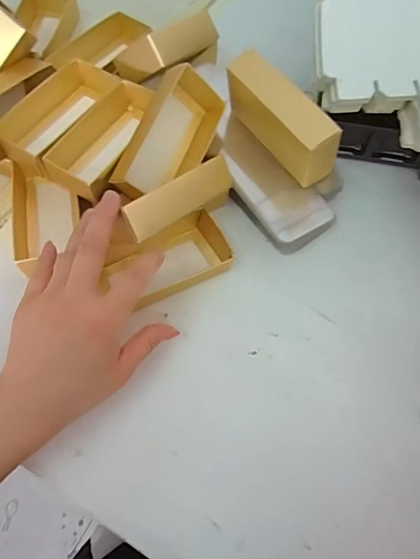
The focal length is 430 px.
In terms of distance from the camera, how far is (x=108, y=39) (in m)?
0.50

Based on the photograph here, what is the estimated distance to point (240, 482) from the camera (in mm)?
315

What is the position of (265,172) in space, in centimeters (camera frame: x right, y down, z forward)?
(5.2, -10.0, 40.2)

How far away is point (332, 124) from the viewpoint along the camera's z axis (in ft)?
1.10

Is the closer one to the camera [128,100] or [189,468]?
[189,468]

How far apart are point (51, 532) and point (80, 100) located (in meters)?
0.90

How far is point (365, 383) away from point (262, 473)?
0.361 feet

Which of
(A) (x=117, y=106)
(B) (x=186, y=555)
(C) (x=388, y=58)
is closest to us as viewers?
(B) (x=186, y=555)

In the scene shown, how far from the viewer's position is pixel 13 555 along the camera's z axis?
89.9 cm

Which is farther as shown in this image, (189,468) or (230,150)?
(230,150)

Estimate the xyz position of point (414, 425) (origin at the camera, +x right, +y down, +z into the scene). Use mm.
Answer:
(160, 114, 336)

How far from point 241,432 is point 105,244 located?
17.4 cm

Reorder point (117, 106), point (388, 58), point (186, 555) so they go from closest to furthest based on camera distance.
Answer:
point (186, 555), point (388, 58), point (117, 106)

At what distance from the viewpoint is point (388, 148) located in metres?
0.43

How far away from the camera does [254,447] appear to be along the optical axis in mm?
324

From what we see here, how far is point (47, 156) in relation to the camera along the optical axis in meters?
0.37

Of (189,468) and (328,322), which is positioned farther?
(328,322)

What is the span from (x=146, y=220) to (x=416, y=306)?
24.8cm

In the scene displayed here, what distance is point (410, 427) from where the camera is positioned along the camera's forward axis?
33.5 centimetres

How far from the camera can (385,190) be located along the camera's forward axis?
422mm

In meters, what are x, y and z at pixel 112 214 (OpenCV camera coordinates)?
(-0.070, -0.046, 0.308)

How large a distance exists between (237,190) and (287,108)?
0.08 m

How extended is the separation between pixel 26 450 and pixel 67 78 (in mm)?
336
